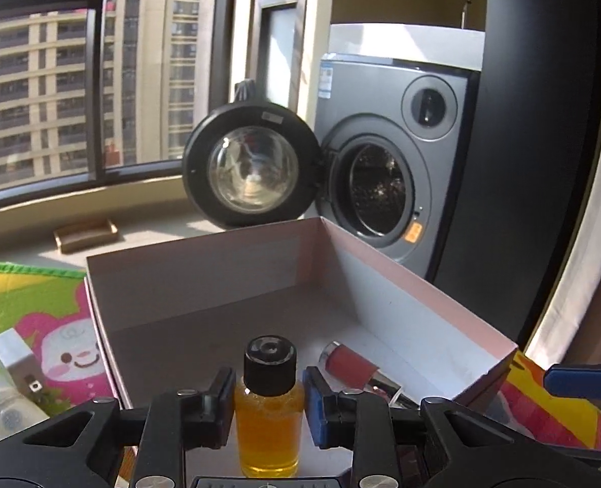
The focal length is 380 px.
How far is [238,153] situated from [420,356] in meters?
1.190

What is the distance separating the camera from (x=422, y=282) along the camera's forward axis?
9.44 inches

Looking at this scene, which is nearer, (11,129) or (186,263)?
(186,263)

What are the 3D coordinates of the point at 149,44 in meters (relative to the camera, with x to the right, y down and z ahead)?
(-0.728, -1.030, 1.618)

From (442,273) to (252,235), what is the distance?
916mm

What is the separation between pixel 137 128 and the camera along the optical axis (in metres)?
1.766

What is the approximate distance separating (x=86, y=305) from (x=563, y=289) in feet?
3.138

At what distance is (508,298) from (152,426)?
1.021 meters

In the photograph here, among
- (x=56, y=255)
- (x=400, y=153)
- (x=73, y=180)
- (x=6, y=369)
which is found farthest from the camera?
(x=73, y=180)

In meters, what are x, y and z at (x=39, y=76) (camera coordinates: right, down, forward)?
(-1.159, -0.810, 1.312)

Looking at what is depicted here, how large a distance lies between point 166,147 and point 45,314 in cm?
184.0

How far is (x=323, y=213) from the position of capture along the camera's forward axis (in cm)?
139.0

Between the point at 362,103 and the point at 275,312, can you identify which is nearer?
the point at 275,312

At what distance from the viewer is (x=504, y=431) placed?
73 millimetres

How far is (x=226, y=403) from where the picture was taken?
10.0 cm

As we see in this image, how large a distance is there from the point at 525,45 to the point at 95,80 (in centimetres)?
168.1

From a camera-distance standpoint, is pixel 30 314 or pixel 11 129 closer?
pixel 30 314

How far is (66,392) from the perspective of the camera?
18.9 cm

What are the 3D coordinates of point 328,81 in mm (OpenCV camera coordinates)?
(105, -565, 1233)

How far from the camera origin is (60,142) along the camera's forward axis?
151.3 cm

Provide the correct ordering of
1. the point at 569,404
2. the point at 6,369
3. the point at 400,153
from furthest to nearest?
the point at 400,153 → the point at 569,404 → the point at 6,369

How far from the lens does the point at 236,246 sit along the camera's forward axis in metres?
0.276

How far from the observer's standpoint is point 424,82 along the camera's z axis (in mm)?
950
